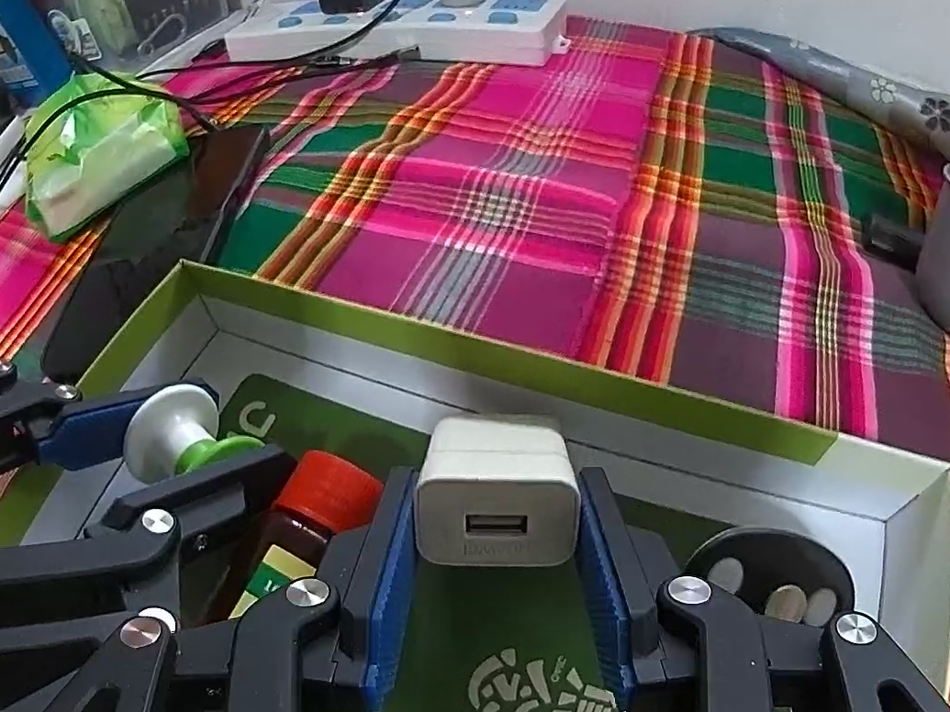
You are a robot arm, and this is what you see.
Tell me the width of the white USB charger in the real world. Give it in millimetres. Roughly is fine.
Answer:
~32 millimeters
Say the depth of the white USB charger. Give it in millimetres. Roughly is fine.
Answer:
~107 millimeters
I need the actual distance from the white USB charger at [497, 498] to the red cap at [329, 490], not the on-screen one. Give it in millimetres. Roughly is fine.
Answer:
~42 millimeters
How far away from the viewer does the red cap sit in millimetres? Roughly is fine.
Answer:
~124 millimeters
